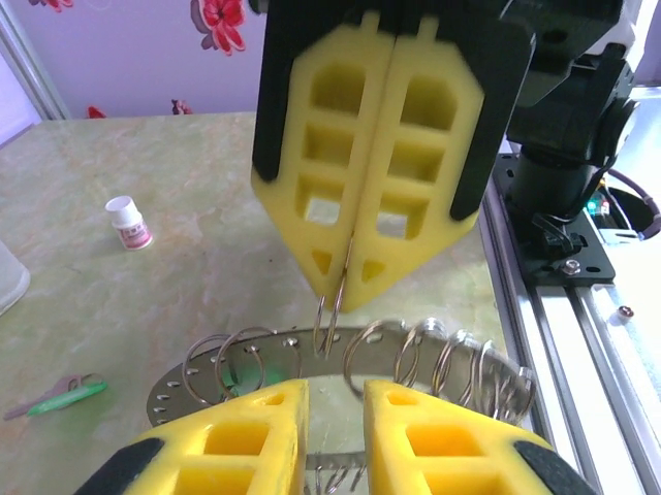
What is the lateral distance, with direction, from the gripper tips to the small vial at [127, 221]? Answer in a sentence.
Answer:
The horizontal offset in the image from the tool tip to the small vial at [127, 221] is 8 inches to the left.
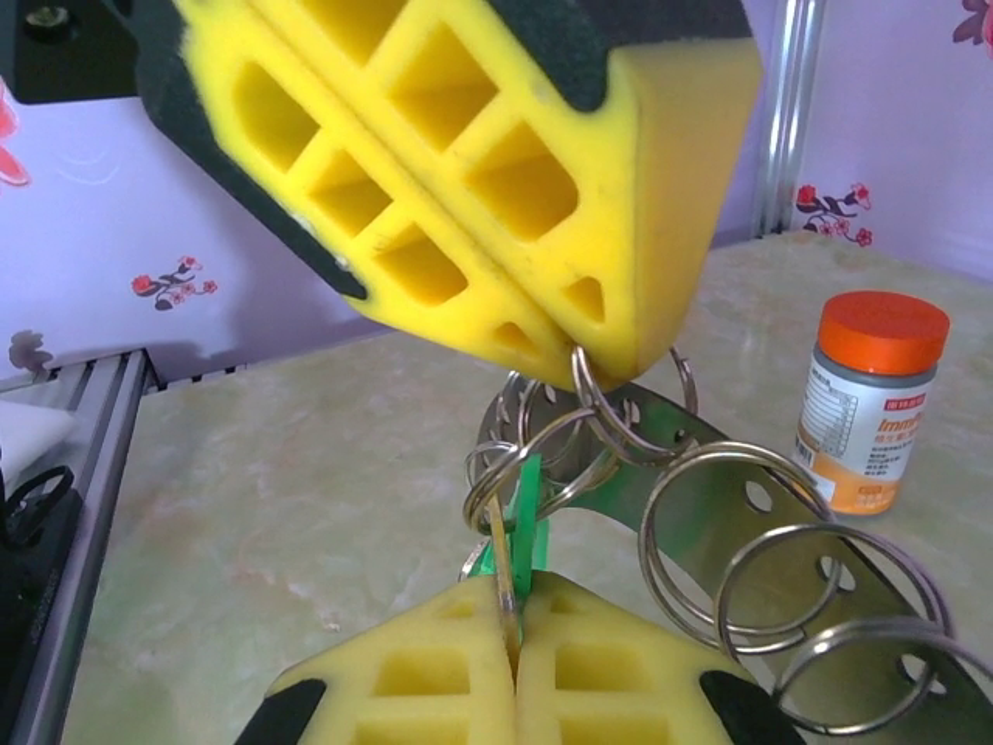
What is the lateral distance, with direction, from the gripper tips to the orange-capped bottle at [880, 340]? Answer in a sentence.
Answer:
The horizontal offset in the image from the tool tip to the orange-capped bottle at [880, 340] is 6 inches to the right.
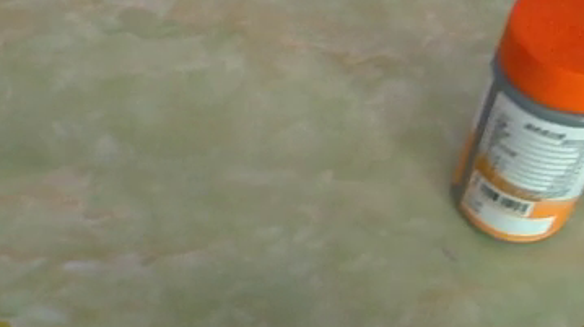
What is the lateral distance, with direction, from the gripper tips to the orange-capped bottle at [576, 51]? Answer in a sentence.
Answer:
The horizontal offset in the image from the tool tip to the orange-capped bottle at [576, 51] is 4 inches to the right.
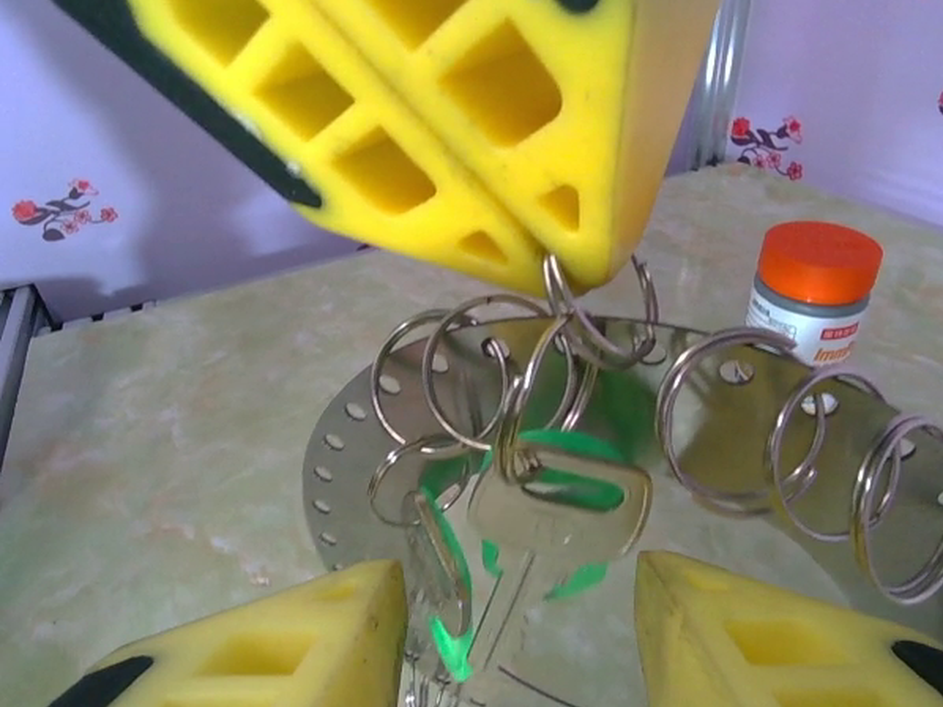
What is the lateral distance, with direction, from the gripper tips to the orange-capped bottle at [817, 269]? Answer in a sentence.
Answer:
The horizontal offset in the image from the tool tip to the orange-capped bottle at [817, 269] is 5 inches to the right.
